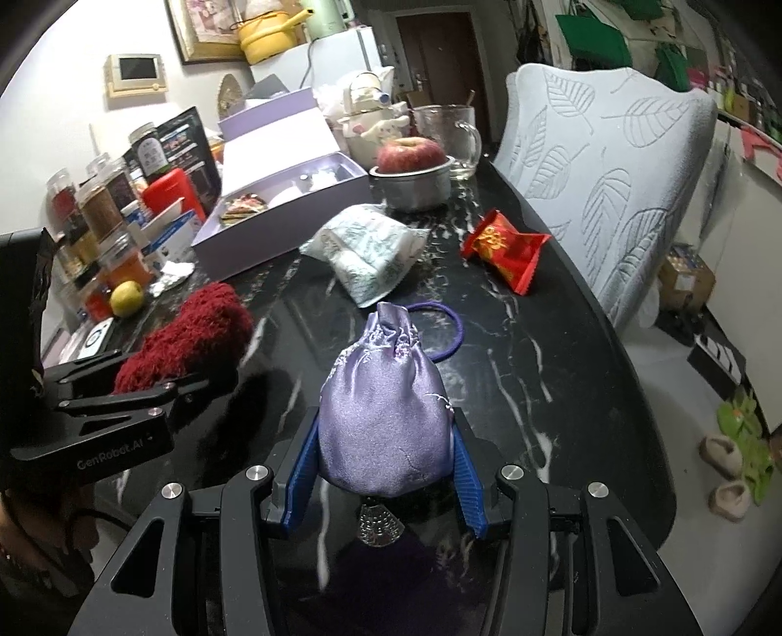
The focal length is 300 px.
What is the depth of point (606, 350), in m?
0.156
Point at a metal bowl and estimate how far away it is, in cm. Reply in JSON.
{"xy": [419, 191], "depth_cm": 29.5}
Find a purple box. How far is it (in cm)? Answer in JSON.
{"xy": [278, 142], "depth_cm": 48.4}
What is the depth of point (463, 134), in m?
0.331
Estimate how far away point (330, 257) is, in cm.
24.1
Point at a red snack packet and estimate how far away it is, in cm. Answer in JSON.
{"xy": [514, 252], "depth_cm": 20.4}
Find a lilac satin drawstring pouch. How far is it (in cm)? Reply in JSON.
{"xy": [386, 414], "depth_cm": 10.0}
